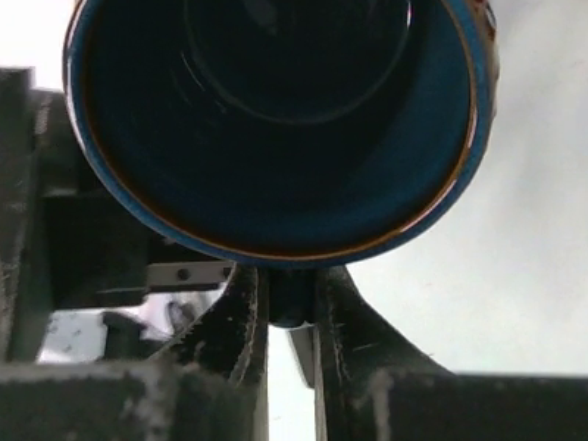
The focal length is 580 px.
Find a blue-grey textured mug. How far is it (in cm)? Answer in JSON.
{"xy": [282, 69], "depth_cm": 14.2}
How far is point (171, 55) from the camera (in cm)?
13.1
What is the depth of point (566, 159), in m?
0.312
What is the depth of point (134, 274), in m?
0.242
